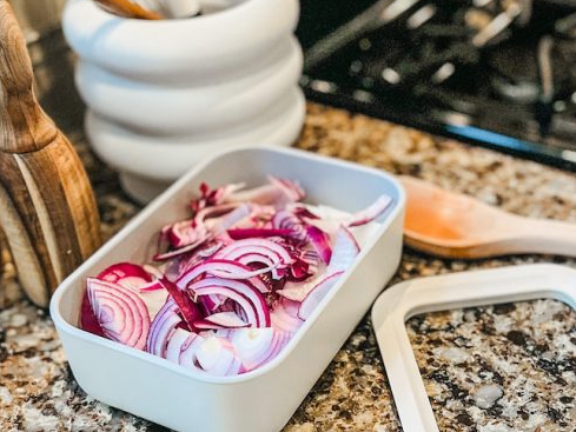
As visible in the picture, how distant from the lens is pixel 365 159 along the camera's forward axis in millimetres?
791

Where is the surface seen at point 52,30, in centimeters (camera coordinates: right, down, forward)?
(-20, -16, 80)

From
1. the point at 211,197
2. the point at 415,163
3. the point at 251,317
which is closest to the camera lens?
the point at 251,317

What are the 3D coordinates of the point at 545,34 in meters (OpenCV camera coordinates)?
(0.27, -0.19, 0.95)

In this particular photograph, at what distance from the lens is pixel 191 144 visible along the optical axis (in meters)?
0.71

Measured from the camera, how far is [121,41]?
2.14 ft

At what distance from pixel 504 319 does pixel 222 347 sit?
0.69ft

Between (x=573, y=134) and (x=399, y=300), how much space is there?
252 millimetres

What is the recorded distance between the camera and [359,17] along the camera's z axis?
0.99 meters

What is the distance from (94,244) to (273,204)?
13 cm

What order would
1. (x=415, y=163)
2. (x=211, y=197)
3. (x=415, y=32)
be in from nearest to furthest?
1. (x=211, y=197)
2. (x=415, y=163)
3. (x=415, y=32)

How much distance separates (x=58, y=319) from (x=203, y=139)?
0.22 m

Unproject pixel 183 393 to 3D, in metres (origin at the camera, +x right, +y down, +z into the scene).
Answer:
(-0.06, 0.10, 0.52)

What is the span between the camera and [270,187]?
26.6 inches

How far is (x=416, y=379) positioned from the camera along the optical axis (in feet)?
1.89

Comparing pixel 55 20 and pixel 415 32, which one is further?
pixel 415 32

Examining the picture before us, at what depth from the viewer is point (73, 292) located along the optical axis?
0.56 meters

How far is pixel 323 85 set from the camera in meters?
0.88

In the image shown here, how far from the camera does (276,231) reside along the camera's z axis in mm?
616

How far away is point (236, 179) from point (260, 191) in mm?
27

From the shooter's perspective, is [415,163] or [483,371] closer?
[483,371]

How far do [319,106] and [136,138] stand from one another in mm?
217

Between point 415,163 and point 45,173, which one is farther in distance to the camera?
point 415,163
